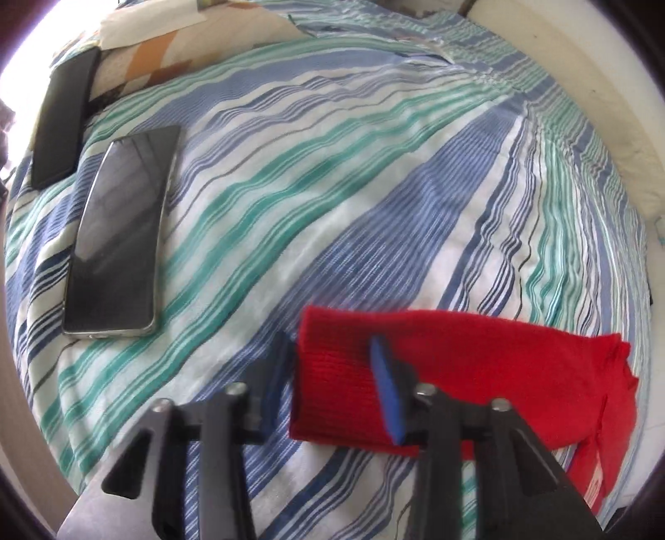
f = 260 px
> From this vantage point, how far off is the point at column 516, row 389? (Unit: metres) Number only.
0.112
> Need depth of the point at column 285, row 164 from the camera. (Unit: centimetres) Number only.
14.0
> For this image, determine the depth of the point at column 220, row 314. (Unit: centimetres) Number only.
10.3
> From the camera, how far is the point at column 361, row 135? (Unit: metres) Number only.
0.167
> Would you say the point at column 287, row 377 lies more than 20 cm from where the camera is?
No
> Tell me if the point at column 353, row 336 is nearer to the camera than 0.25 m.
Yes
